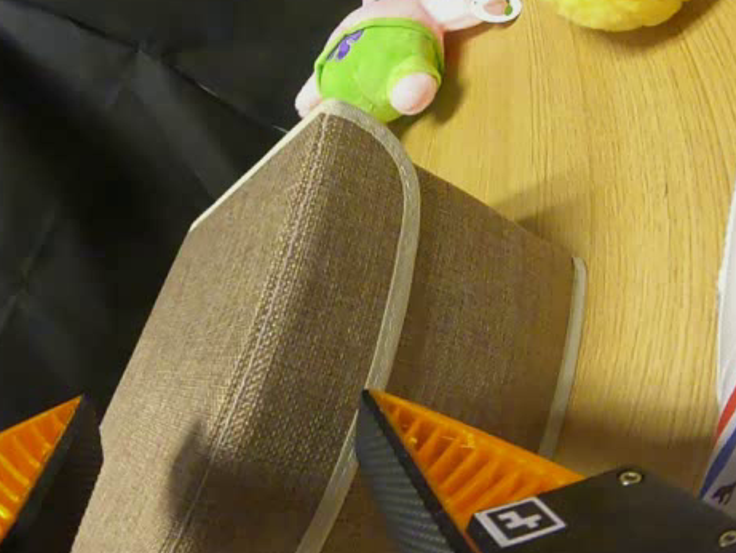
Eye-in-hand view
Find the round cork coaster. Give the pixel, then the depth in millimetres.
Round cork coaster not found
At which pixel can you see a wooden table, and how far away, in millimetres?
x=607, y=136, 280 millimetres
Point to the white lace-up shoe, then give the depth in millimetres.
Can't see any white lace-up shoe
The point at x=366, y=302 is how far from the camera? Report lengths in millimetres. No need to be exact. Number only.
164
